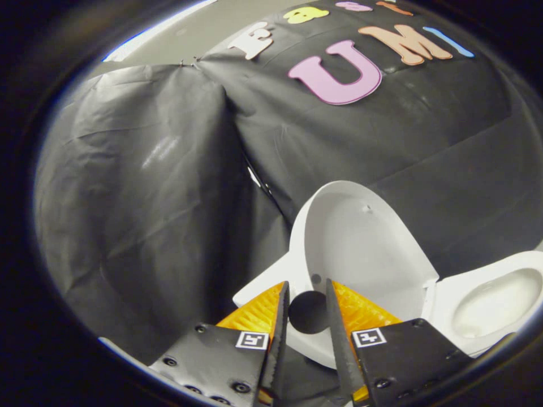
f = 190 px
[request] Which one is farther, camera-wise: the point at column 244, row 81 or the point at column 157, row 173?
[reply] The point at column 244, row 81.
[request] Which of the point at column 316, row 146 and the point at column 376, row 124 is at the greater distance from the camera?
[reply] The point at column 316, row 146.
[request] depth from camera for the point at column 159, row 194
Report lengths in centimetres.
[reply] 44.5 centimetres.
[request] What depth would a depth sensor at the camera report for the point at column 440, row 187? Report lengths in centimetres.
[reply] 42.0 centimetres.
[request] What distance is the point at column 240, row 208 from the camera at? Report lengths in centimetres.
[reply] 61.3 centimetres.
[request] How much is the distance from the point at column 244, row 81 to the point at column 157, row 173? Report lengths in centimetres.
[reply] 58.5 centimetres.
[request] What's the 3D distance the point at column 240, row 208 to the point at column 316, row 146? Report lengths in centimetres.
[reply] 35.6 centimetres.
